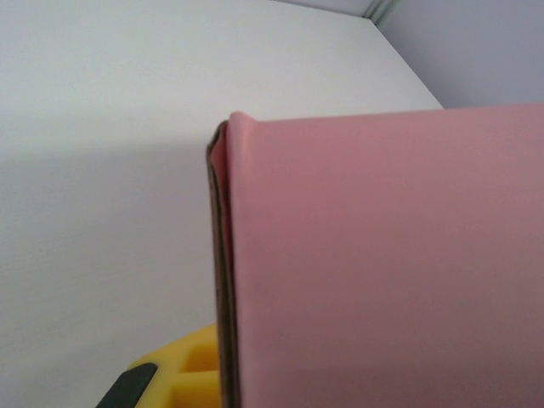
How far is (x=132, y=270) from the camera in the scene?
0.738 feet

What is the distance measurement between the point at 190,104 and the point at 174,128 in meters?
0.040

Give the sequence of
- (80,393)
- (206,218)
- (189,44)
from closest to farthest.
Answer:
(80,393) → (206,218) → (189,44)

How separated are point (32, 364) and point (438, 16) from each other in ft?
2.526

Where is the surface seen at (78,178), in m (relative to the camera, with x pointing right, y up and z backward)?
(-0.139, 0.019, -0.242)

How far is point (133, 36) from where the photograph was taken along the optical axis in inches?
13.61

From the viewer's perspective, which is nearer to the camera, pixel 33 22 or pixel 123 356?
pixel 123 356

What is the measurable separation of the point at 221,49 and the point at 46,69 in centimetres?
19.2

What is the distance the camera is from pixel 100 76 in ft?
0.982

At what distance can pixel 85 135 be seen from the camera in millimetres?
262

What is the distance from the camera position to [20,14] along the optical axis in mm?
296

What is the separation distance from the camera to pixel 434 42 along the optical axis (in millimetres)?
638

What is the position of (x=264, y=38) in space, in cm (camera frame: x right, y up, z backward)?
(-0.6, 22.7, -45.6)

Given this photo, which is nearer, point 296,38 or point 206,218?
point 206,218

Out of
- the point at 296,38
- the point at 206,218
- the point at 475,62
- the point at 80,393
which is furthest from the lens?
the point at 475,62

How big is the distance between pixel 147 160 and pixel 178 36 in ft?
0.609

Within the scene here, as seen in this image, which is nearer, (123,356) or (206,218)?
(123,356)

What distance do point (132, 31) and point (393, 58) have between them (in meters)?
0.473

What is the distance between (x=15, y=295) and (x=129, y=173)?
0.363 ft

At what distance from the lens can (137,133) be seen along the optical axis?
28.5 cm

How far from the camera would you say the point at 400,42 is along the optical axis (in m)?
0.686

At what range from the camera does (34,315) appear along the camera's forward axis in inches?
7.44

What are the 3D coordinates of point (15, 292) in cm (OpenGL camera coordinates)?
(-14.6, -5.1, -19.1)
